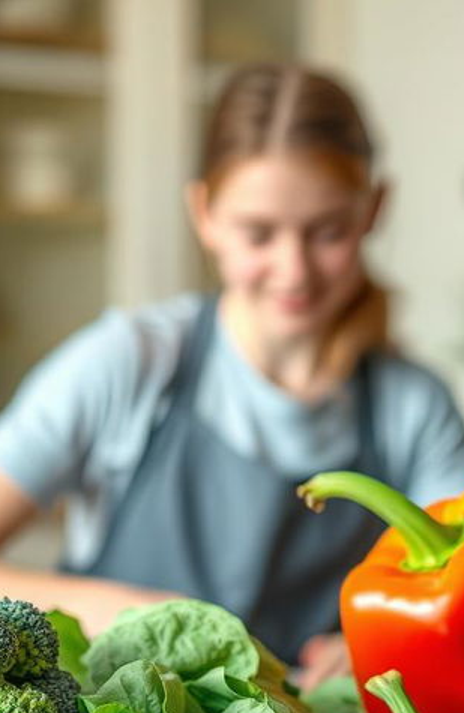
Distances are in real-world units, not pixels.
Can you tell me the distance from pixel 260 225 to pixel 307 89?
169 mm

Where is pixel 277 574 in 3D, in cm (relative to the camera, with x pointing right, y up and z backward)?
(5, -24, -199)

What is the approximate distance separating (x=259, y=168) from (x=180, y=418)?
32 cm

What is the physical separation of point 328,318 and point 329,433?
0.46 feet

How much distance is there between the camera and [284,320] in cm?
188

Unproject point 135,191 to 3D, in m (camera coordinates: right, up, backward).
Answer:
(-0.21, 0.36, -3.95)

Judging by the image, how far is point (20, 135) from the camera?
12.5 ft

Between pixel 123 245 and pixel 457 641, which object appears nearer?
pixel 457 641

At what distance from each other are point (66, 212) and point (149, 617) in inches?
114

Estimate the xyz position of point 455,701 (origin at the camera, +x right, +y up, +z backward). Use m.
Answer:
(0.13, -0.21, -1.08)

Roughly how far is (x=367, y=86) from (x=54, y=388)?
2.88 metres

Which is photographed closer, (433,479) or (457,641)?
(457,641)

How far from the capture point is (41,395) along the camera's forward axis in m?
1.90

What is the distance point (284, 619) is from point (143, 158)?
213 cm

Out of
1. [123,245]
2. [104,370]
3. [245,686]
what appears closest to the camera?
[245,686]

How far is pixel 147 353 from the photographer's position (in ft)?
6.50

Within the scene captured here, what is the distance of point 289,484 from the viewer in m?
2.00

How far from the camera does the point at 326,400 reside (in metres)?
2.01

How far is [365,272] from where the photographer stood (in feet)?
6.62

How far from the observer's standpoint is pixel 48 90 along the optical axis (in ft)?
12.6

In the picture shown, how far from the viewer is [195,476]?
2.01 meters

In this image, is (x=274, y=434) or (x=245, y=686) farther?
(x=274, y=434)

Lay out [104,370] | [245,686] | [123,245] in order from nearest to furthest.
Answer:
[245,686] < [104,370] < [123,245]
